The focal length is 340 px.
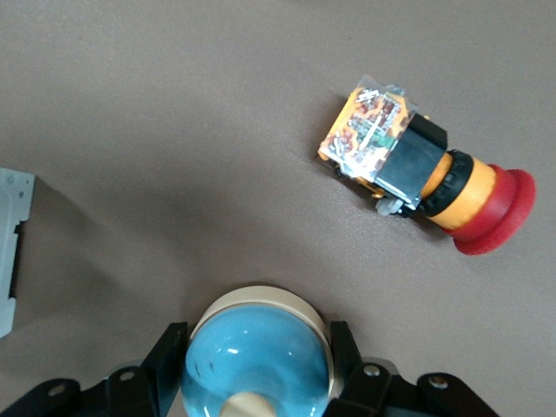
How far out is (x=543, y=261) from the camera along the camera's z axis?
0.512ft

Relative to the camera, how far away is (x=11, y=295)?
152mm

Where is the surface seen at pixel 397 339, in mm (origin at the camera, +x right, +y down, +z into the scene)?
(56, 61, 157)

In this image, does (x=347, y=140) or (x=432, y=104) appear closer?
(x=347, y=140)

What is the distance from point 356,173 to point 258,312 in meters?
0.065

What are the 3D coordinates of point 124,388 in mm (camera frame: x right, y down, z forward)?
(-48, 56, 105)

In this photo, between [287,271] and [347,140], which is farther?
[287,271]

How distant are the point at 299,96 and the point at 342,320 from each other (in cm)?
10.1

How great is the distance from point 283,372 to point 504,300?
11.1cm

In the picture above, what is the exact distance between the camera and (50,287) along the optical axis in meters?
0.152

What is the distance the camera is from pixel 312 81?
14.7 cm

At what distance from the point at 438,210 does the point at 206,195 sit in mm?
94

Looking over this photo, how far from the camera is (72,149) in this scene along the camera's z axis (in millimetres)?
147

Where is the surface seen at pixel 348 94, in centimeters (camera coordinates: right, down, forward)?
(3.1, -4.9, 14.8)

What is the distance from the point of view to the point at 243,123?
148 mm

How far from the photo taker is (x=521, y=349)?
159mm

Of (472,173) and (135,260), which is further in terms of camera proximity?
(135,260)

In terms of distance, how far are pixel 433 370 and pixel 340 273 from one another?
66 mm

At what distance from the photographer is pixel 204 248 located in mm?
152

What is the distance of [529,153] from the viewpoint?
0.152m

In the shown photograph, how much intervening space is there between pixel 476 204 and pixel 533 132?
0.200 feet
